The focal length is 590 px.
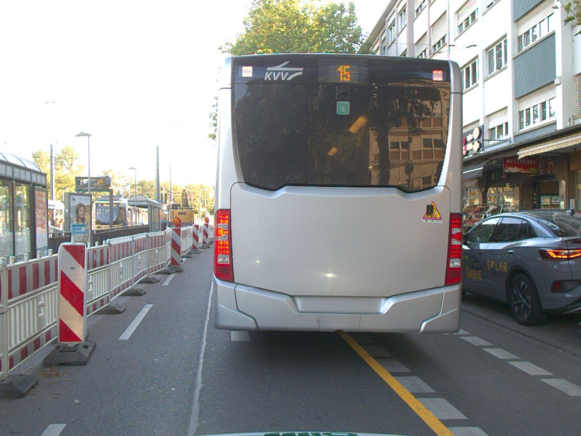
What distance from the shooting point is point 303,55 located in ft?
19.0

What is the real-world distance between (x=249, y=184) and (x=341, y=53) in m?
1.54

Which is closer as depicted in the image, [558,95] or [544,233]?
[544,233]

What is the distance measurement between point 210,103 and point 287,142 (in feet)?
136

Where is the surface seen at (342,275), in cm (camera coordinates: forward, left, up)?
(574, -51, -53)

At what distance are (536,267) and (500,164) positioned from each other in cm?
1612

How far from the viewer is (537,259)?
829 centimetres

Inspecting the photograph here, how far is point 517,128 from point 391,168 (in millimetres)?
18688

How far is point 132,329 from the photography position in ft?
26.0

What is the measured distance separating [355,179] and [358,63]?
1105 millimetres

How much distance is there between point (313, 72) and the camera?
5724mm

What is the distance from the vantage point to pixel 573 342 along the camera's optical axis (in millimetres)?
7356

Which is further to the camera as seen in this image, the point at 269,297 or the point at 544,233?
the point at 544,233

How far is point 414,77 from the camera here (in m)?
5.77

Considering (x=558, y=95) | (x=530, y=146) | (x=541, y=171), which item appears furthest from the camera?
(x=541, y=171)

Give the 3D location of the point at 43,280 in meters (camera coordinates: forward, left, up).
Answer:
(6.11, 2.59, -0.62)

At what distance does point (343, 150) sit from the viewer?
18.8ft

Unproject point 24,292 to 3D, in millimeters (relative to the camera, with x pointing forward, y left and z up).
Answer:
(6144, 2803, -751)

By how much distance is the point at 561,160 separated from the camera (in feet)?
64.1

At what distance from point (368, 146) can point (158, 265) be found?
33.0ft

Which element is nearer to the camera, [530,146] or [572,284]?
[572,284]

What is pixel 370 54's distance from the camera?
19.3ft

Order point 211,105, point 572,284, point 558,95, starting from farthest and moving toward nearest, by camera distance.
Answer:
point 211,105, point 558,95, point 572,284
